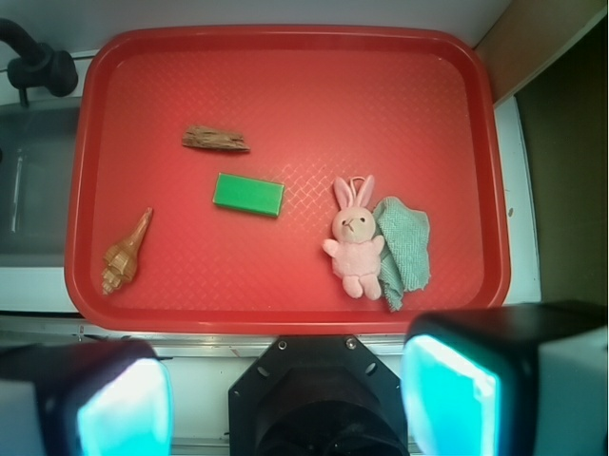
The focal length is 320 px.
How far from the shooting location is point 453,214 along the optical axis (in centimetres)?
29.9

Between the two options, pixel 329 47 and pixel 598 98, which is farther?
pixel 329 47

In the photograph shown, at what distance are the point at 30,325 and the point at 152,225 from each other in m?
0.158

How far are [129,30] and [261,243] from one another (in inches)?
10.43

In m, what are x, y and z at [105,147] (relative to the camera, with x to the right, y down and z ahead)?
(-0.184, -0.085, 0.305)

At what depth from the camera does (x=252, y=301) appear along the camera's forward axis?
0.950 ft

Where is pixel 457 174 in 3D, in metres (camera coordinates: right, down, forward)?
(0.166, -0.058, 0.304)

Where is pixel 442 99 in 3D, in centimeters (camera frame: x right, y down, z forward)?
(15.8, -13.7, 31.3)

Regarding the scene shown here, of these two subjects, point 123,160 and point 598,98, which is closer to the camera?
point 598,98

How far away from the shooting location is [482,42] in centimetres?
31.1

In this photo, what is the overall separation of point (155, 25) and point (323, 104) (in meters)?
0.193

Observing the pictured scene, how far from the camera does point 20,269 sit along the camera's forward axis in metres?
0.294

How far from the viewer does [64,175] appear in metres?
0.306

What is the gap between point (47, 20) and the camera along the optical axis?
28.7 cm

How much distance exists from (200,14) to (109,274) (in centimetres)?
26.5

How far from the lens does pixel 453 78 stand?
31.5cm

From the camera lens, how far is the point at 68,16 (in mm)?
288

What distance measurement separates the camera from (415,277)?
0.263 meters

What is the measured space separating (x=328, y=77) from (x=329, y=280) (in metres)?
0.204

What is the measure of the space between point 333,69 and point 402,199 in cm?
14.9
